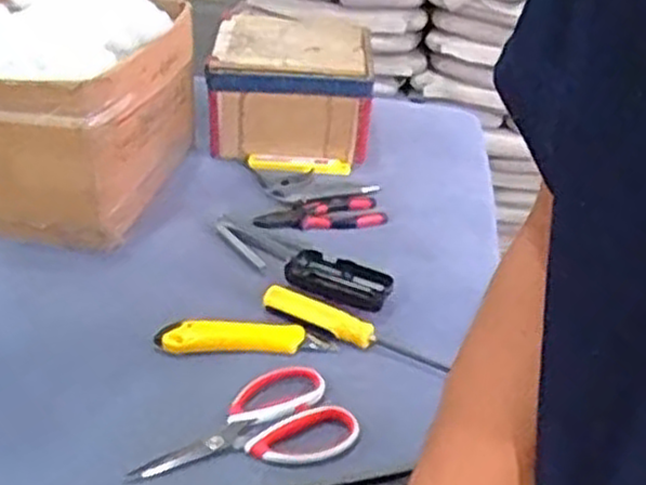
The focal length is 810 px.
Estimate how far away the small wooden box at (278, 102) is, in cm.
112.0
